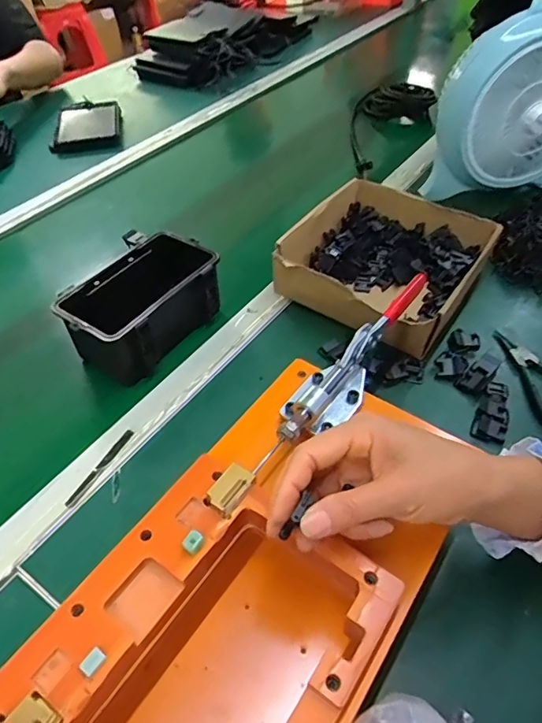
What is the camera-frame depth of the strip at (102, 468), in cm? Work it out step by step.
Opposite edges: (131, 430), (67, 507)
Actual span across the line of sight: about 9.4 cm
Apparent span = sqrt((131 - 67)^2 + (507 - 430)^2) = 100 px
Focal length: about 510 px
Depth = focal length * actual span / apparent span = 510 * 9.4 / 100 = 47.9 cm
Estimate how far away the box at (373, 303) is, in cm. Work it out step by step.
Opposite edges: (295, 223), (465, 300)
Actual span across the line of sight: about 23.3 cm
Apparent span = sqrt((465 - 295)^2 + (300 - 223)^2) = 187 px
Depth = focal length * actual span / apparent span = 510 * 23.3 / 187 = 63.5 cm
